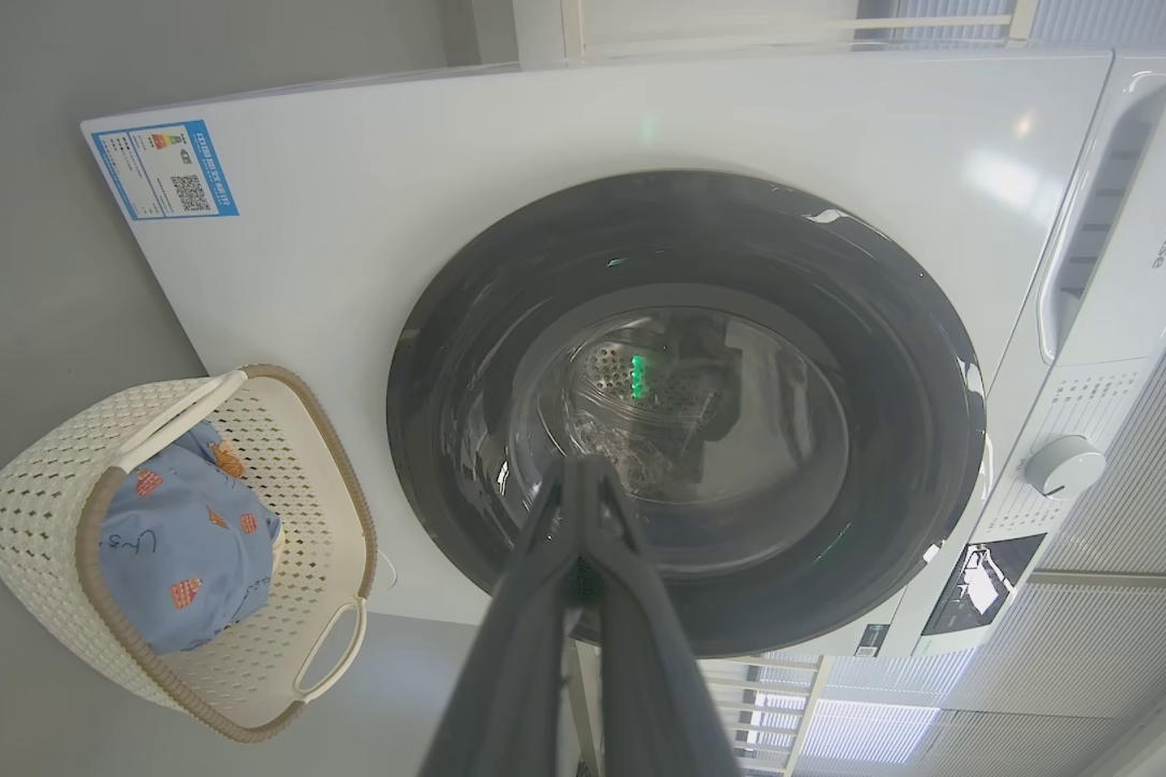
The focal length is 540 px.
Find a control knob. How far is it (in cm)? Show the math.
Pixel: (1065, 465)
Edge pixels: (1039, 491), (1088, 442)
Apparent size = sqrt((1088 - 1039)**2 + (491 - 442)**2) = 69 px
Real size ~ 4.9 cm
Depth = focal length * real size / apparent size = 540 * 4.9 / 69 = 38.3 cm
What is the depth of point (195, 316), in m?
0.441
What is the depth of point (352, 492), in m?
0.529
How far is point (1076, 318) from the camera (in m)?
0.341
